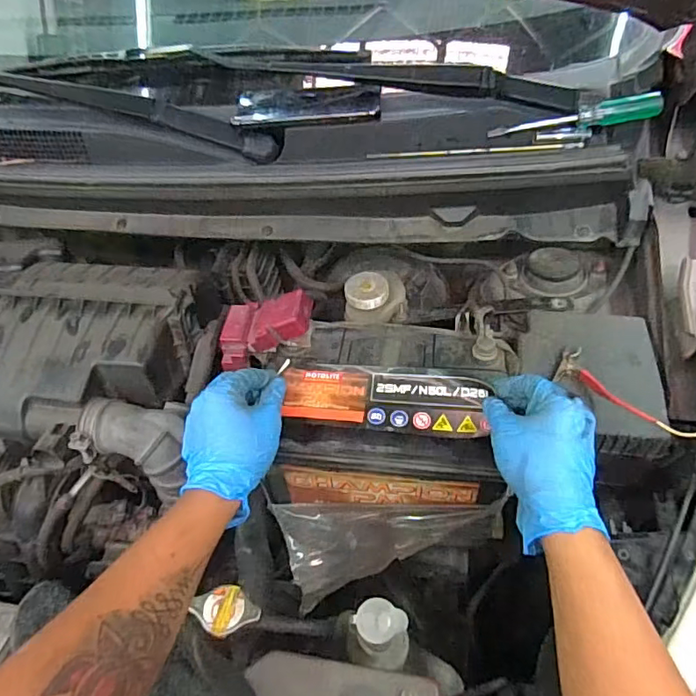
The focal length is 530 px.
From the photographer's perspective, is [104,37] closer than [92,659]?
No

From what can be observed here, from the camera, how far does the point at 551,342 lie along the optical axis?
0.57 m

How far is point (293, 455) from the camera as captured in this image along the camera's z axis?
0.53 m

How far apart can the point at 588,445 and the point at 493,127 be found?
375 millimetres

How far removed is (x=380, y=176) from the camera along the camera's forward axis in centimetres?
63.3

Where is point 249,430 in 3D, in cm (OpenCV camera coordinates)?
(-8.4, 7.0, 45.5)

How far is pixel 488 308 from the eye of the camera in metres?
0.60

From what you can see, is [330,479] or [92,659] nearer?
[92,659]

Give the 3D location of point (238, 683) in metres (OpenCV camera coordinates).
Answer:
(-0.090, 0.276, 0.440)

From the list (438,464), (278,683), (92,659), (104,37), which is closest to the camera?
(92,659)

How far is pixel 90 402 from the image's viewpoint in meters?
0.57

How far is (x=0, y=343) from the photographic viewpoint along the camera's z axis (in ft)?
1.97

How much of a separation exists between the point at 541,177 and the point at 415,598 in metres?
0.54

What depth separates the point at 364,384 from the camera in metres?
0.53

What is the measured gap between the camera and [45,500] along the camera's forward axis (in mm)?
642

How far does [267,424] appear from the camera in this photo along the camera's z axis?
0.47 metres

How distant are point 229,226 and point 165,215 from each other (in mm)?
86

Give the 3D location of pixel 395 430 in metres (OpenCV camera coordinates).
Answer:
(0.045, 0.077, 0.502)

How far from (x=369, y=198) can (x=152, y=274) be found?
0.28 metres

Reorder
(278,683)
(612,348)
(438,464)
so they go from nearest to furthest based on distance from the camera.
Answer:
(278,683) < (438,464) < (612,348)

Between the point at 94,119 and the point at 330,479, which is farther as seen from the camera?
the point at 94,119

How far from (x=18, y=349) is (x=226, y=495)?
1.133ft

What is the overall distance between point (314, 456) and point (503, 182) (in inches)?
15.00
